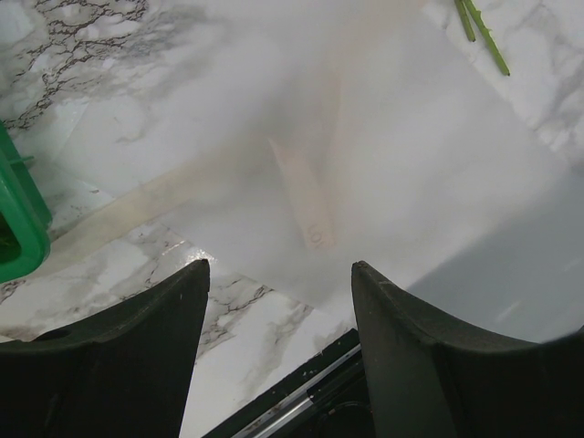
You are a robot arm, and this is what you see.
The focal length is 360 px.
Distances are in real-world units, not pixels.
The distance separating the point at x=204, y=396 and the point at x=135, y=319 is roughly 28.8 cm.
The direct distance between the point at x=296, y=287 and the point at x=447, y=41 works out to 24.7 cm.
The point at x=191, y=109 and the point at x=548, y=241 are 38.2 cm apart.
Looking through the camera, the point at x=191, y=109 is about 26.2 cm away.
